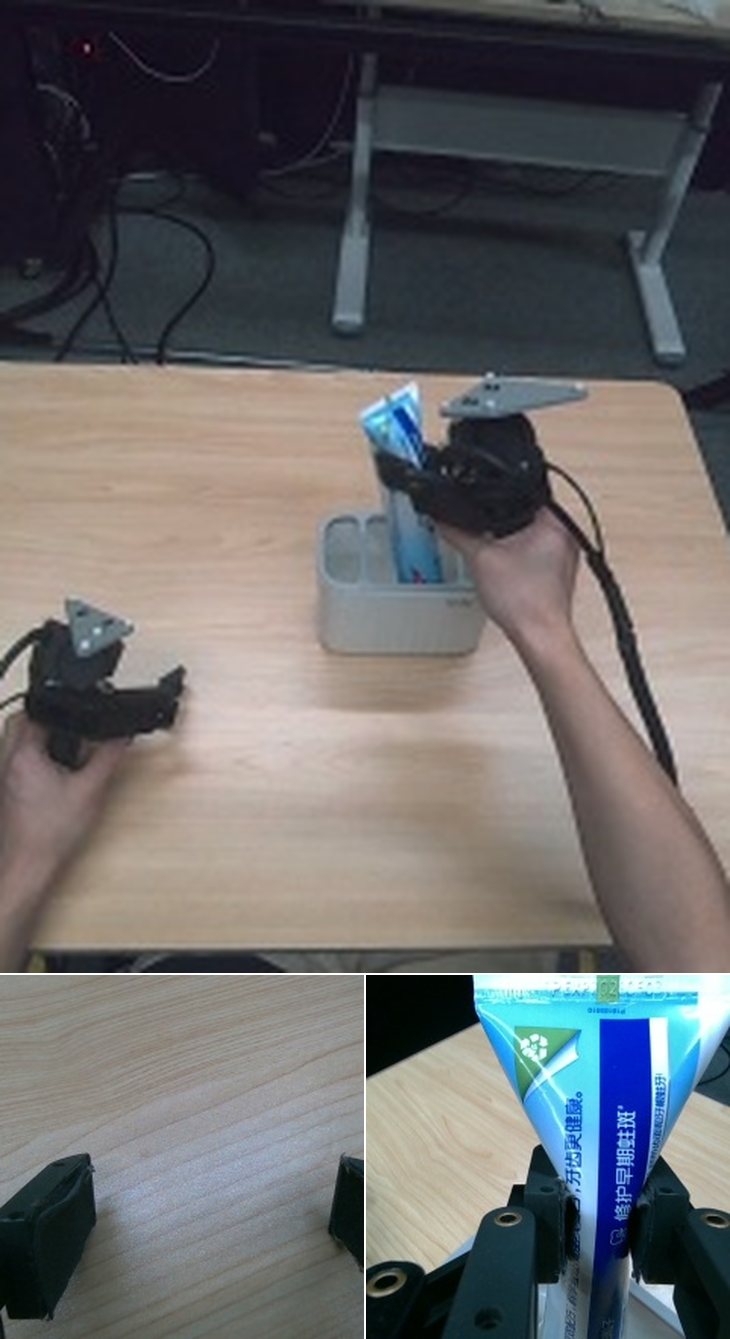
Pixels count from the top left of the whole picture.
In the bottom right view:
Pixel (626, 1136) is how far from the blue-white toothpaste tube located at (609, 1112) (inches)? Format: JSON

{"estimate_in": 0.3}

Pixel (428, 1288) is how far from pixel (586, 1253) (inches)? Format: JSON

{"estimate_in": 1.5}

Pixel (509, 1256) is how far from pixel (419, 1218) (inches)? Format: JSON

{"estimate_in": 11.1}

Pixel (578, 1286) is how far from pixel (588, 1024) (inches)? Format: JSON

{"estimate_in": 2.6}

How far is the blue-white toothpaste tube located at (609, 1112) from me, looking through this camera (inches)? Format: JSON

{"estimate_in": 3.0}

Is the distance from the camera to pixel (419, 1218) smaller than the distance from the camera to pixel (578, 1286)? Format: JSON

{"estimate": false}

please estimate depth for pixel (428, 1288)
Give it in inches. Format: JSON

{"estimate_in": 2.5}

Determine whether pixel (586, 1253) or pixel (509, 1256) is closer to the camera. Format: JSON

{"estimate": "pixel (509, 1256)"}

